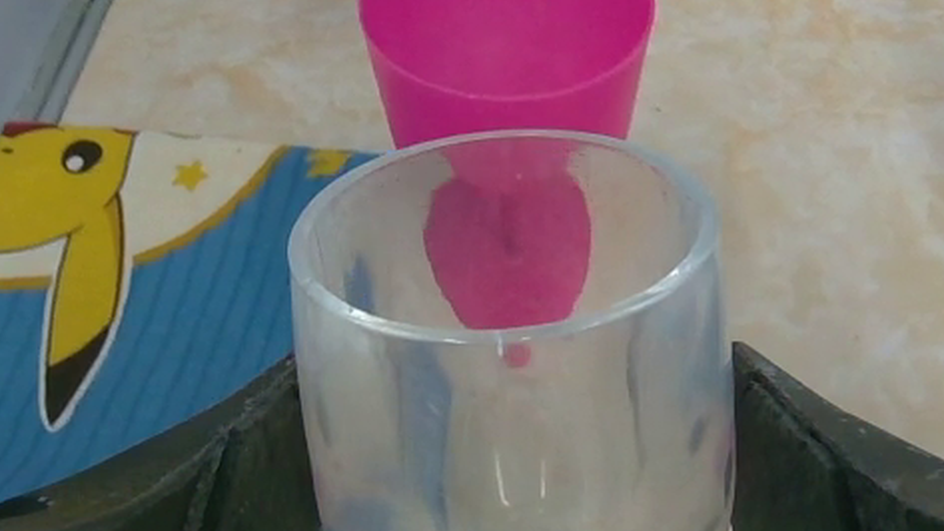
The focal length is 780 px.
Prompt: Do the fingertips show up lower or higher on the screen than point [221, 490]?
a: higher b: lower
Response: a

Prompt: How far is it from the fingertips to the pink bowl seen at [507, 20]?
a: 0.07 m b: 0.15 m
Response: b

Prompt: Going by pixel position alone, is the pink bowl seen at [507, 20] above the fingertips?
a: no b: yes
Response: b

